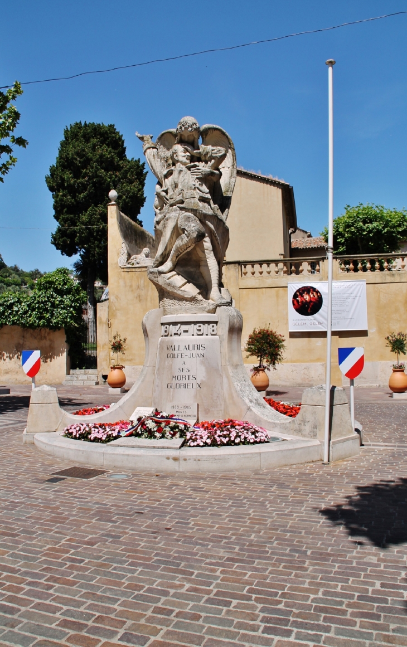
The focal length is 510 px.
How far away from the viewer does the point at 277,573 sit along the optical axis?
3570 mm

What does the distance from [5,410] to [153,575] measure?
38.4 ft

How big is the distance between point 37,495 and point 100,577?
2.33 m

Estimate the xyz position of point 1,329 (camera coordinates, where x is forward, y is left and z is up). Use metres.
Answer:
(24.02, 9.56, -0.26)

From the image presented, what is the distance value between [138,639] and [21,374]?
2240 centimetres

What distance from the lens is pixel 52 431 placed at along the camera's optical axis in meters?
8.65

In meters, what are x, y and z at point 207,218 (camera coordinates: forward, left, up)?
(8.77, -0.06, 1.82)

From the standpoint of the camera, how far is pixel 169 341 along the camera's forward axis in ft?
27.1

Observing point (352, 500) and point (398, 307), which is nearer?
point (352, 500)

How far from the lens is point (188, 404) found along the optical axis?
7.98 metres

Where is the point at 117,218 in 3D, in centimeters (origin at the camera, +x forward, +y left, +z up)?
(2275, 387, 471)

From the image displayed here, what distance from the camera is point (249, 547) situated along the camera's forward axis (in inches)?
159

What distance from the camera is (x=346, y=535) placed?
4.30m

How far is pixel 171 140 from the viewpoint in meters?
9.59

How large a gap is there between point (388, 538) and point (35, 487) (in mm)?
3867

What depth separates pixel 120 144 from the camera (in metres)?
34.5

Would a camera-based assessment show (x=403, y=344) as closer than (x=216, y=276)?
No

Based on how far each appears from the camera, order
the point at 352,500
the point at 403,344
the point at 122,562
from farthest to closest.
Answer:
1. the point at 403,344
2. the point at 352,500
3. the point at 122,562

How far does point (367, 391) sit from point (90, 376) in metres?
11.7

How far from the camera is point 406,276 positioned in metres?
20.0

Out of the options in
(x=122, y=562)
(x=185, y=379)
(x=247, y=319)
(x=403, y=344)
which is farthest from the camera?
(x=247, y=319)

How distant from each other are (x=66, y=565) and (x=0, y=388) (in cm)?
1749

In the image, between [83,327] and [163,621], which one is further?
[83,327]
